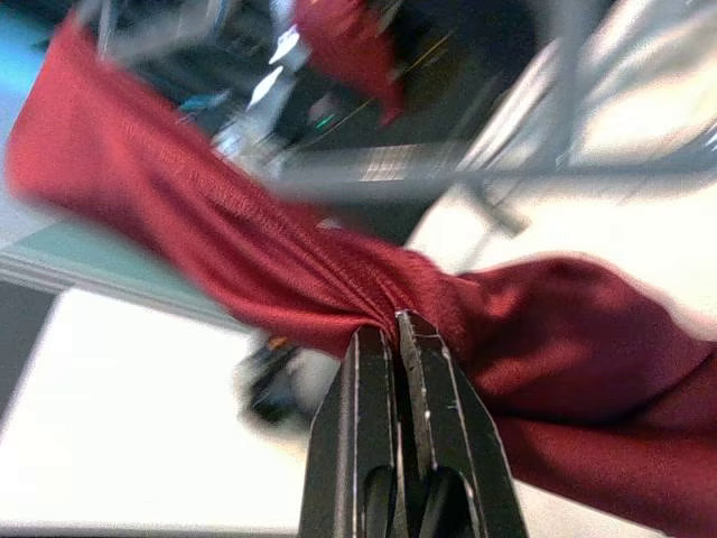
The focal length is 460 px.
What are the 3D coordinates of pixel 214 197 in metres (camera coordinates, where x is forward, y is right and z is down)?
(0.121, -0.039, -0.018)

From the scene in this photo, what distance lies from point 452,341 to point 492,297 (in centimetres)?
2.2

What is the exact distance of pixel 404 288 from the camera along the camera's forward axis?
0.11 m

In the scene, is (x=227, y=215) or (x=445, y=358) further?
(x=227, y=215)

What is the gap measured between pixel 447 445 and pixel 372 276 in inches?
2.04

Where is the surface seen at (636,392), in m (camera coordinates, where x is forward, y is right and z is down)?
(0.127, 0.078, 0.036)

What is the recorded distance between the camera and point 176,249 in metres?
0.13

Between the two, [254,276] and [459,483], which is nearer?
[459,483]

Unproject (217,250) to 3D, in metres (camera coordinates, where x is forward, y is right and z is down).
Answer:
(0.122, -0.039, -0.004)

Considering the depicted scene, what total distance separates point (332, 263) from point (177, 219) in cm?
4.9

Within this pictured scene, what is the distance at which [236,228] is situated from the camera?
0.394ft

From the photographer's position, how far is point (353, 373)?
0.08 metres

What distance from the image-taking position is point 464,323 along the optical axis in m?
0.11

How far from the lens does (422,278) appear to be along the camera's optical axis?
0.11 metres

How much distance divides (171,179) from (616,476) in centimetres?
14.1

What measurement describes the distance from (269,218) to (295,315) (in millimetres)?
26

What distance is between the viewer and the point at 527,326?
12.3cm

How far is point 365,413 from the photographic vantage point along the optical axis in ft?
0.24

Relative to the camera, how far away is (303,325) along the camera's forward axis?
0.11 metres
